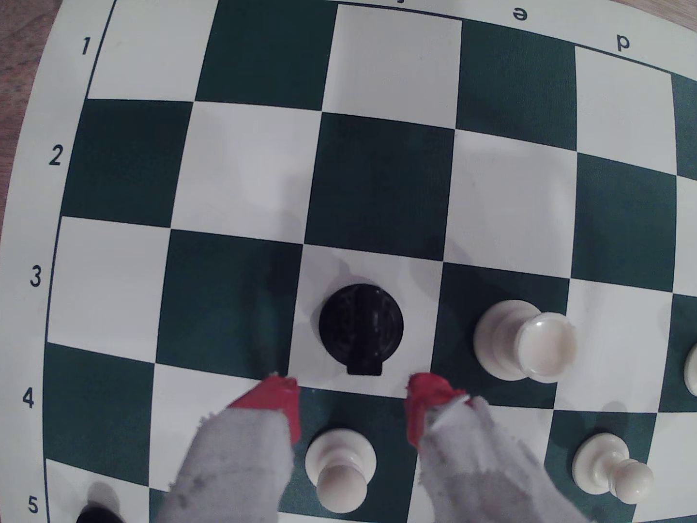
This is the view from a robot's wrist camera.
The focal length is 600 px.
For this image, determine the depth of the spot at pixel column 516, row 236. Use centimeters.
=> 15.8 centimeters.
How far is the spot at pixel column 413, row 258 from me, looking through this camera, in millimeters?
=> 157 millimeters.
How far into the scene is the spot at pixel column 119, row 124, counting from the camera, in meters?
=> 0.160 meters.
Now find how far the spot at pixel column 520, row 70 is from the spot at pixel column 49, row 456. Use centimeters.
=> 18.4 centimeters.
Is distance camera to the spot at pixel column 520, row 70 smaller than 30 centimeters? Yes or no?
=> Yes.
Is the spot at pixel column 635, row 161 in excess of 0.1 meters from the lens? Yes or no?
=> Yes.
